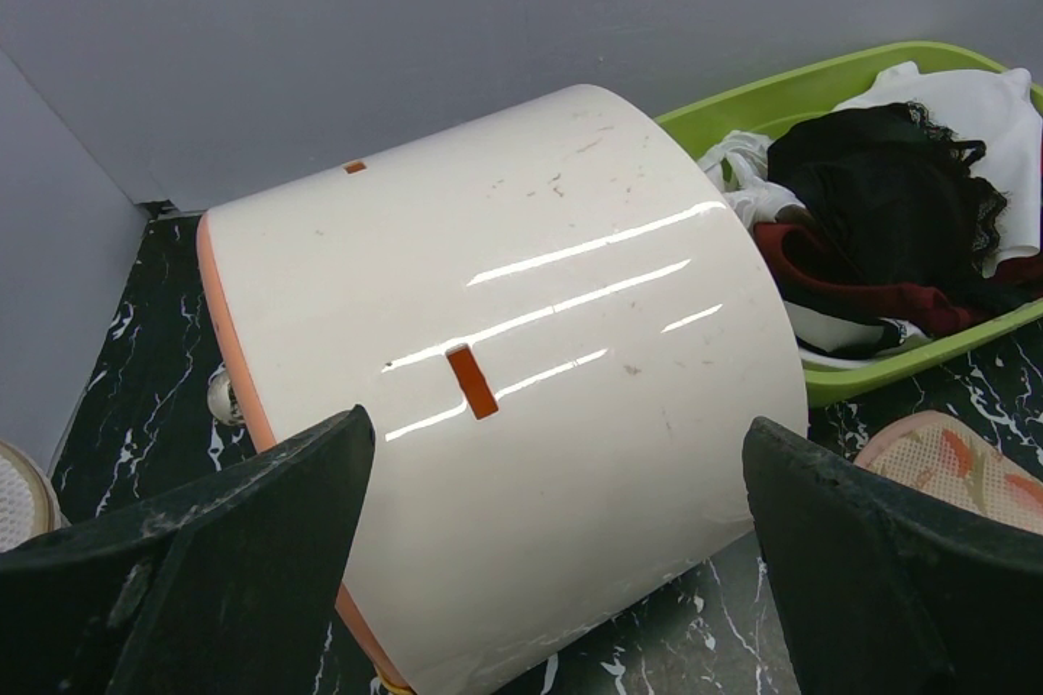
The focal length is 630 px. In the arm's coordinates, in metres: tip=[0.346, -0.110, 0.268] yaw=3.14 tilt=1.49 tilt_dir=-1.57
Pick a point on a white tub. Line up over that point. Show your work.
White tub: at (510, 362)
Going straight down, the gripper lands at: (564, 514)
Offset right in the image ≈ -0.015 m
Offset up in the image ≈ 0.035 m
Image right, in the arm's axes = (cos(yaw), sin(yaw)) = (cos(3.14), sin(3.14)) = (-1.000, 0.002)
Image up, in the arm's axes = (-sin(yaw), cos(yaw)) = (-0.002, -1.000)
Move = offset right × image right + offset up × image up = -0.015 × (-1.000, 0.002) + 0.035 × (-0.002, -1.000) = (0.015, -0.035) m
New position = tip + move = (0.346, -0.110) + (0.015, -0.035) = (0.361, -0.145) m
Length of the move = √(0.015² + (-0.035)²) = 0.038 m
Lined up to begin with (within 0.02 m)? 0.038 ≥ 0.02, so no
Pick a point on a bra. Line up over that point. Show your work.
Bra: at (887, 188)
Going straight down, the gripper lands at: (564, 514)
Offset right in the image ≈ 0.215 m
Offset up in the image ≈ 0.268 m
Image right, in the arm's axes = (cos(yaw), sin(yaw)) = (cos(3.14), sin(3.14)) = (-1.000, 0.002)
Image up, in the arm's axes = (-sin(yaw), cos(yaw)) = (-0.002, -1.000)
Move = offset right × image right + offset up × image up = 0.215 × (-1.000, 0.002) + 0.268 × (-0.002, -1.000) = (-0.216, -0.268) m
New position = tip + move = (0.346, -0.110) + (-0.216, -0.268) = (0.130, -0.378) m
Length of the move = √((-0.216)² + (-0.268)²) = 0.344 m
Lined up to begin with (within 0.02 m)? 0.344 ≥ 0.02, so no
